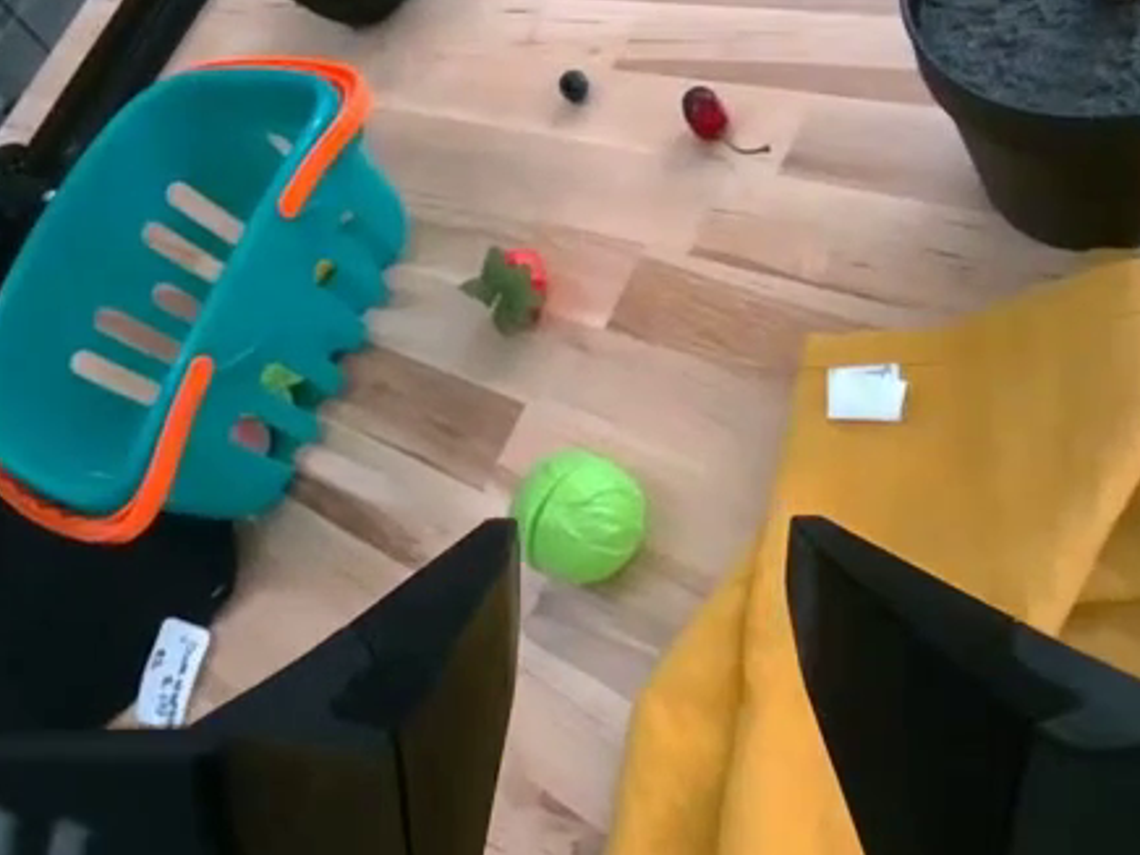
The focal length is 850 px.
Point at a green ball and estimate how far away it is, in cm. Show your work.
Position in the image: (581, 505)
Endpoints: (579, 451), (579, 581)
Span in the image = 581 - 451 = 130 px
Actual span: about 4.8 cm
Depth = focal length * actual span / span in the image = 850 * 4.8 / 130 = 31.4 cm
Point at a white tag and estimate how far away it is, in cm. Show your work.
Position in the image: (866, 388)
Endpoints: (827, 393), (905, 393)
Span in the image = 905 - 827 = 78 px
Actual span: about 2.6 cm
Depth = focal length * actual span / span in the image = 850 * 2.6 / 78 = 28.3 cm
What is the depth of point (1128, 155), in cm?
22.8
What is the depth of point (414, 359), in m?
0.421
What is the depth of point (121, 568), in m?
0.436
